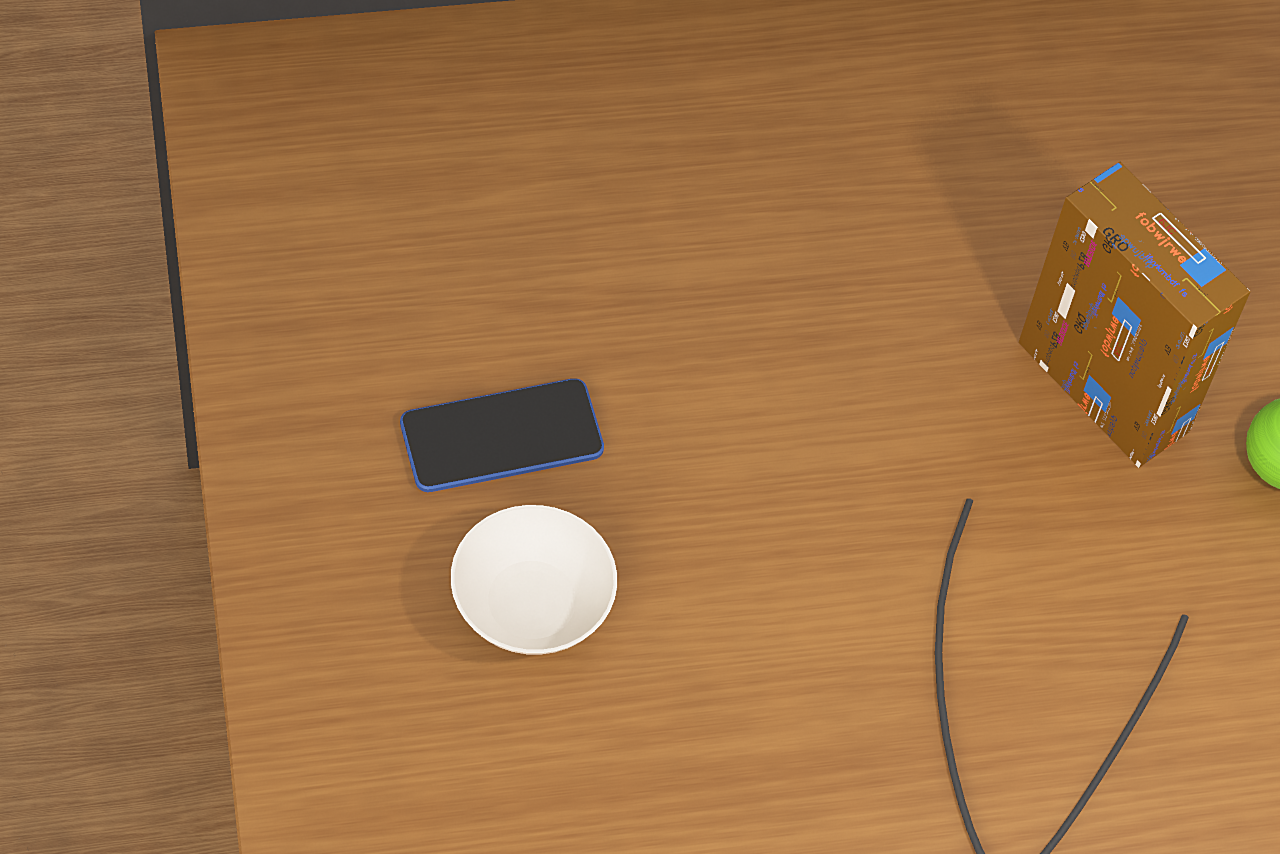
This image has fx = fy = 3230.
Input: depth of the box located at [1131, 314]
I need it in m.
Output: 2.57 metres
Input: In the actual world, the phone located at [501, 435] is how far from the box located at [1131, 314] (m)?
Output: 0.52 metres
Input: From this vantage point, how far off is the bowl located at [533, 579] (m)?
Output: 2.59 metres
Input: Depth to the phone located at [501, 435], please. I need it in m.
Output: 2.65 metres
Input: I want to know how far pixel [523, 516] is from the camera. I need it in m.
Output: 2.59 metres
